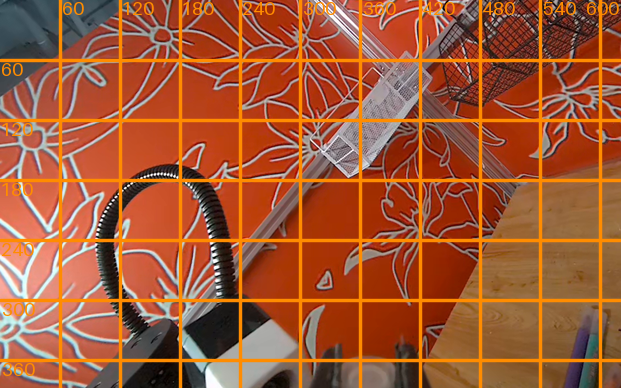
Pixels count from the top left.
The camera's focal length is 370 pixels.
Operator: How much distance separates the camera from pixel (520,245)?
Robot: That's 28.2 inches.
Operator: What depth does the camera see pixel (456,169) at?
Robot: Around 35.9 inches.
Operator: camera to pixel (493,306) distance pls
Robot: 26.8 inches, roughly.
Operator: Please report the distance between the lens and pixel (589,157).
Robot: That's 26.9 inches.
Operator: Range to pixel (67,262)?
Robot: Around 29.1 inches.
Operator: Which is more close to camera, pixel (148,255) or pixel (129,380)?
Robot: That's pixel (129,380).
